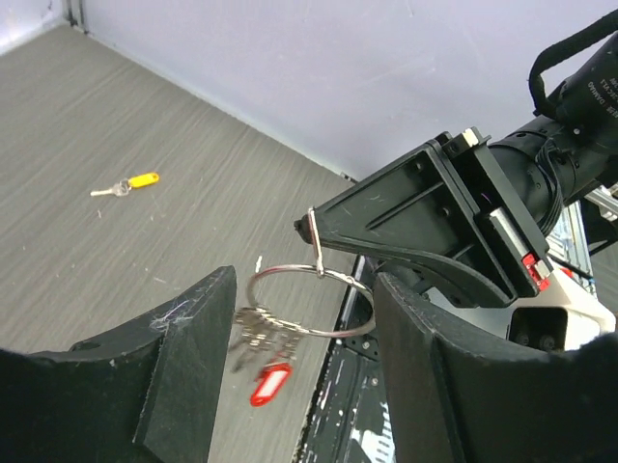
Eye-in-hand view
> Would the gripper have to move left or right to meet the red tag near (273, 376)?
left
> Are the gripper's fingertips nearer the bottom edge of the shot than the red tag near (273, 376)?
no
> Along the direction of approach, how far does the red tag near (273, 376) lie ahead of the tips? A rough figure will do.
0.02 meters
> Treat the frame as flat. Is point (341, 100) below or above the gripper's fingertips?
above
